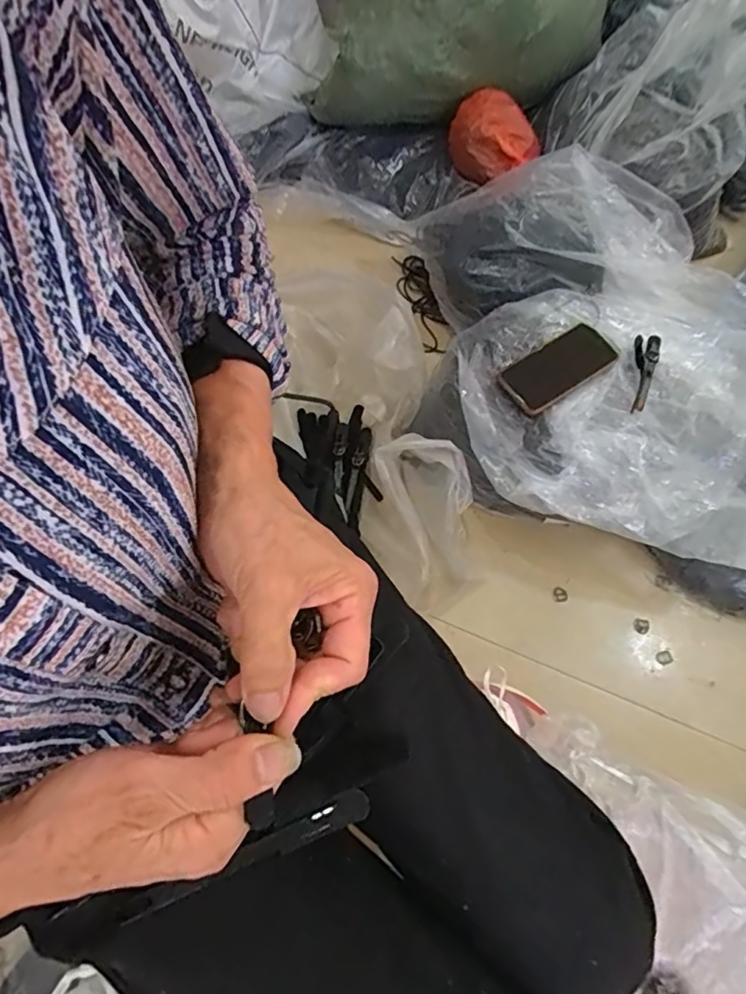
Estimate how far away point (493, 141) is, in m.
0.96
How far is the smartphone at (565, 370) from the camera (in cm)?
74.8
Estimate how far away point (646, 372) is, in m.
0.75
